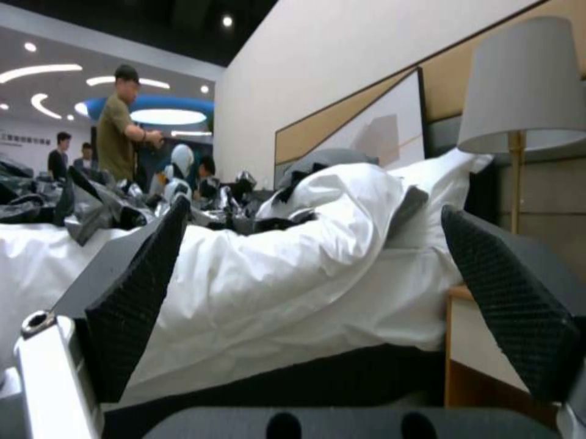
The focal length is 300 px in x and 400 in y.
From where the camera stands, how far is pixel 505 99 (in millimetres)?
769

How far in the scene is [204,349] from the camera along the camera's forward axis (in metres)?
0.56

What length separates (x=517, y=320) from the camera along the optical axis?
0.08 metres

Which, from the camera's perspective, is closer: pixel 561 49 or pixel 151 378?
pixel 151 378

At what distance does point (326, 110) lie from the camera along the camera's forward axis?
190.8 centimetres

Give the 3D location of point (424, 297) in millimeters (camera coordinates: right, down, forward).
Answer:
(392, 161, 863)

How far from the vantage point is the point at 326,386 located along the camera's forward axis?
2.444ft

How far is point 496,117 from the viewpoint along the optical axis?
782 mm

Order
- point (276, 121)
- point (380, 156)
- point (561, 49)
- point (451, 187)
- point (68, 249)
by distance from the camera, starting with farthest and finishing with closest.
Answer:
point (276, 121)
point (380, 156)
point (451, 187)
point (561, 49)
point (68, 249)

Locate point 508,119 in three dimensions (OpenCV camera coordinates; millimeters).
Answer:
(570, -205, 759)

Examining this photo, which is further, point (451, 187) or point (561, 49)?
point (451, 187)

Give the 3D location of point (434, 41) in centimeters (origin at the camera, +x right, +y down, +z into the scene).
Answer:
(62.4, -59.1, 126.0)

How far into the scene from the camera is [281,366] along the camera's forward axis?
0.67 metres

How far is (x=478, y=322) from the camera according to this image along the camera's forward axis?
79.9cm

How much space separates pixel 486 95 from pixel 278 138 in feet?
5.91

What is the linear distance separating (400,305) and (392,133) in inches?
28.67

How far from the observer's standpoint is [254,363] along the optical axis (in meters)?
0.63

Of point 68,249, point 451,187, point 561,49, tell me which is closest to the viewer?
point 68,249

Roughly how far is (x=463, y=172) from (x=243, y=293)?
2.769ft

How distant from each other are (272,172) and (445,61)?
162.7 cm

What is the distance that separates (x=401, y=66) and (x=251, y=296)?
1230 millimetres

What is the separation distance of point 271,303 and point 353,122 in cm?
117.3

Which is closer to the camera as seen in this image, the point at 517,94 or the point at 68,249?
the point at 68,249
